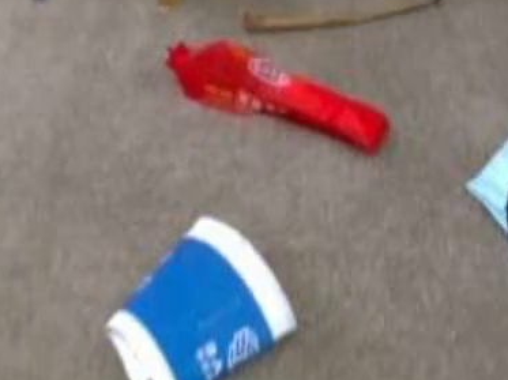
The camera depth at the squashed blue-white paper cup near (213,308) is 490mm.
The physical length of the squashed blue-white paper cup near (213,308) comes to roughly 123mm.
